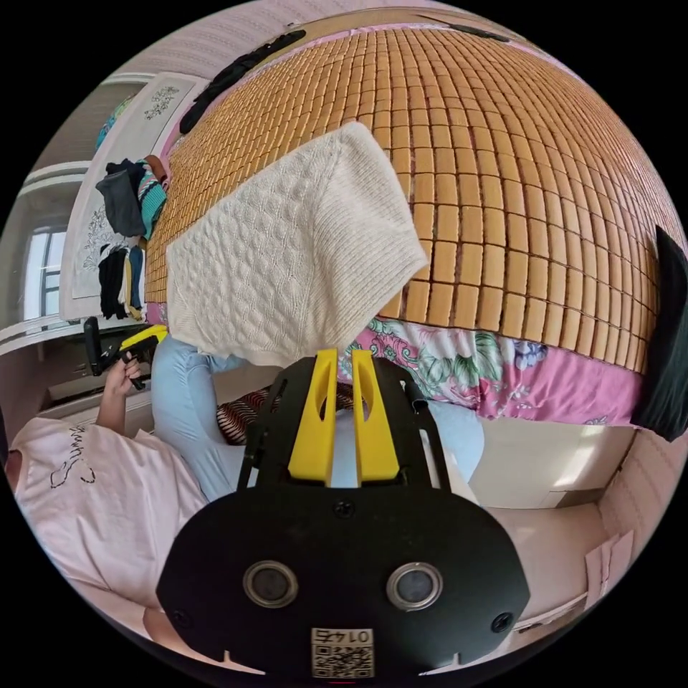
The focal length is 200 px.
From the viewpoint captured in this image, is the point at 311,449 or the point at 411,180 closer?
the point at 311,449

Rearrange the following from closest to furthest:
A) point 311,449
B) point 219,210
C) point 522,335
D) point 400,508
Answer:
point 400,508, point 311,449, point 522,335, point 219,210

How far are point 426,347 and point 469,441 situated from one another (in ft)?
0.414

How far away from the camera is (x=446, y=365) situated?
7.67 inches

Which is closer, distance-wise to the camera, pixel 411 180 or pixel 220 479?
pixel 411 180

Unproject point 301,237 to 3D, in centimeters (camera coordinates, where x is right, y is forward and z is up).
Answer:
(-4.9, 19.7, 12.5)

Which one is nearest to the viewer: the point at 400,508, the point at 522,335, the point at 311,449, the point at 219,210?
the point at 400,508

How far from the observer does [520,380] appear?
15.9 centimetres

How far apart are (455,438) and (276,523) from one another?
0.215 m

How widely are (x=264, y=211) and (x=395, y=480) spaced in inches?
11.11

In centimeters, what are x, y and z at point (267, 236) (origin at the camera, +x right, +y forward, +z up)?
(-9.6, 21.3, 14.1)

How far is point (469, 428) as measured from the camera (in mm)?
202

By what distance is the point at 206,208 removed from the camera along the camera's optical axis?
30.8 cm

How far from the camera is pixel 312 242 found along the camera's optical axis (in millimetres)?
190

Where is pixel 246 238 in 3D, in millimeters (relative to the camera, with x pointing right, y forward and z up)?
(-135, 227, 153)

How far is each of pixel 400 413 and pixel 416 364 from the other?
0.471 feet

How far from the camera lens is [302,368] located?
3.96 inches

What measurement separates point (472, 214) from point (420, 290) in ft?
0.324

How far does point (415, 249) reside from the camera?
16.9 centimetres

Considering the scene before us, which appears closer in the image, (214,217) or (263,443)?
(263,443)

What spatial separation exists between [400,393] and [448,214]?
18.8 cm

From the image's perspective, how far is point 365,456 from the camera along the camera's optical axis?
0.063m

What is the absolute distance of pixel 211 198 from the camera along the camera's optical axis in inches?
11.71
